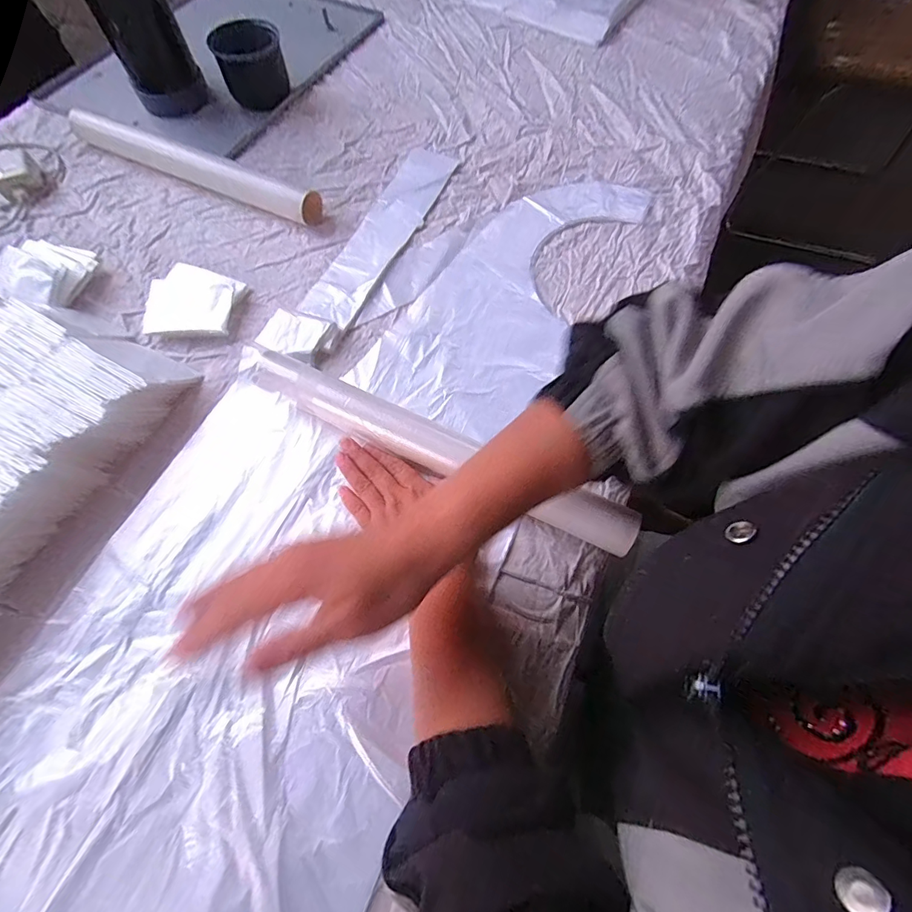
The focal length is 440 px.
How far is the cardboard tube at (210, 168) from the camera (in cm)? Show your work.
Edge pixels: (69, 122), (323, 214)
Real size: about 33.8 cm
Size in the image = sqrt((323 - 69)^2 + (214 - 122)^2) = 270 px
Distance = focal length * real size / size in the image = 440 * 33.8 / 270 = 55.1 cm
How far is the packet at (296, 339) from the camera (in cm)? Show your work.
Edge pixels: (265, 324), (331, 347)
Real size: about 7.2 cm
Size in the image = sqrt((331 - 265)^2 + (347 - 324)^2) = 70 px
Distance = focal length * real size / size in the image = 440 * 7.2 / 70 = 45.3 cm
